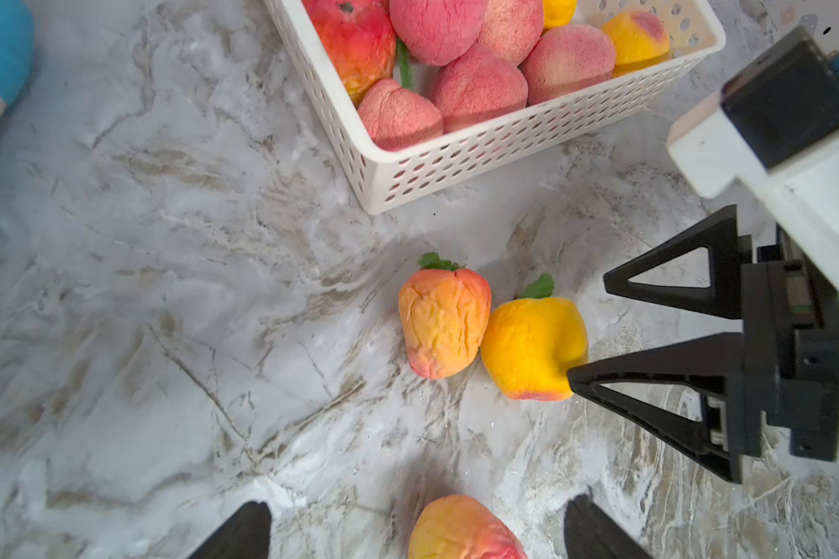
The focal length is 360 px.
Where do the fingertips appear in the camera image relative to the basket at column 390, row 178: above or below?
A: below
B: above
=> A: below
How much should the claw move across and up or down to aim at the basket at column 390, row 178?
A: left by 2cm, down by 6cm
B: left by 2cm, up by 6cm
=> B: left by 2cm, up by 6cm
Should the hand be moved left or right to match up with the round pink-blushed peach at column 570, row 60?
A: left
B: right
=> B: right
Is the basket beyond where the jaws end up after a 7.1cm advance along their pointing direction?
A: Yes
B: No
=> A: Yes
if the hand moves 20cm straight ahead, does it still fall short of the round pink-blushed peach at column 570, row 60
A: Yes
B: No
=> A: Yes
